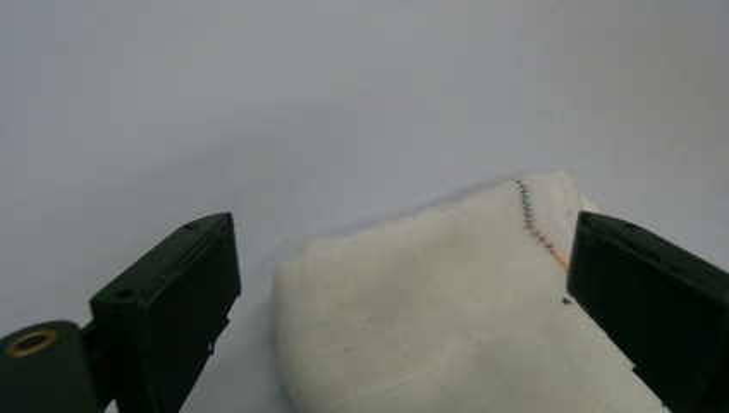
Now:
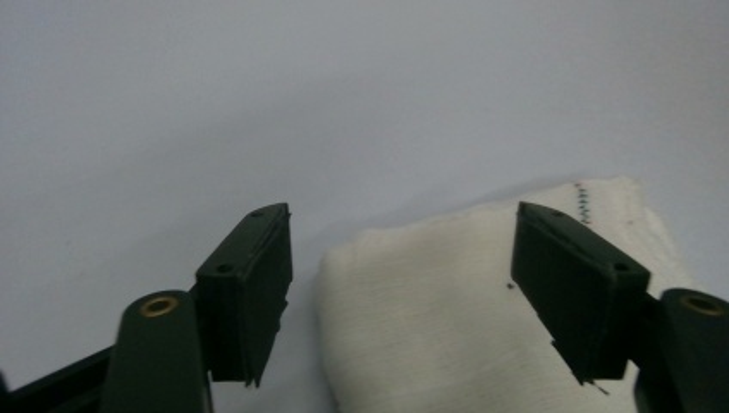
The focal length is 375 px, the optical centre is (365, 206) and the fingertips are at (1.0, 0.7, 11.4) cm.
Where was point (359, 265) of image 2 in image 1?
[310, 275]
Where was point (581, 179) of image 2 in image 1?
[522, 176]
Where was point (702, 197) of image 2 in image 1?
[634, 184]
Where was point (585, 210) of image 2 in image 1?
[527, 205]
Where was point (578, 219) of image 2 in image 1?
[521, 213]
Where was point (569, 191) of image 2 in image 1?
[512, 188]
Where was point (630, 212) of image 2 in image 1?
[568, 203]
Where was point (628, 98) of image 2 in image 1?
[561, 99]
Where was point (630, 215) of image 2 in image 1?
[568, 206]
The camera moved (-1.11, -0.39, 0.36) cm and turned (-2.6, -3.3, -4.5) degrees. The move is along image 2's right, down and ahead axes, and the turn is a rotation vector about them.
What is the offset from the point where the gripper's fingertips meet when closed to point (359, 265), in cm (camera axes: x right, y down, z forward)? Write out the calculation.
Match in image 1: (310, 275)
Lens distortion: small
With the camera's turn undone = (310, 275) rotated by (2.6, 3.3, 4.5) degrees = (328, 254)
Shift in x = 328 - 359 = -31 px
Pixels from centre = 328 - 365 = -37 px
Depth = (focal length * move right - pixels from centre * move ahead) / shift = (375 * (-1.11) - (-37) * 0.36) / (-31) = (-416.25 - (-13.32)) / (-31) = -402.93 / (-31) = 13.0 cm
Right of the camera = (x - centre x) * depth / focal length = (359 - 365) * 13.0 / 375 = -0.2 cm
Down from the camera = (y - centre y) * depth / focal length = (265 - 206) * 13.0 / 375 = 2.0 cm
Offset = (right, down, depth) - fingertips = (-0.2, 2.0, 13.0) - (1.0, 0.7, 11.4) = (-1.2, 1.3, 1.6) cm
Would closing now pinch that exact spot? maybe
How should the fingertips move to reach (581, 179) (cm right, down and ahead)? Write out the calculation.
Match in image 1: (522, 176)
Lens distortion: small
With the camera's turn undone = (522, 176) rotated by (2.6, 3.3, 4.5) degrees = (551, 171)
Shift in x = 551 - 581 = -30 px
Pixels from centre = 551 - 365 = 186 px
Depth = (focal length * move right - pixels from centre * move ahead) / shift = (375 * (-1.11) - 186 * 0.36) / (-30) = (-416.25 - 66.96) / (-30) = -483.21 / (-30) = 16.1 cm
Right of the camera = (x - centre x) * depth / focal length = (581 - 365) * 16.1 / 375 = 9.3 cm
Down from the camera = (y - centre y) * depth / focal length = (179 - 206) * 16.1 / 375 = -1.2 cm
Offset = (right, down, depth) - fingertips = (9.3, -1.2, 16.1) - (1.0, 0.7, 11.4) = (8.3, -1.9, 4.7) cm
Would closing now pinch that exact spot? no
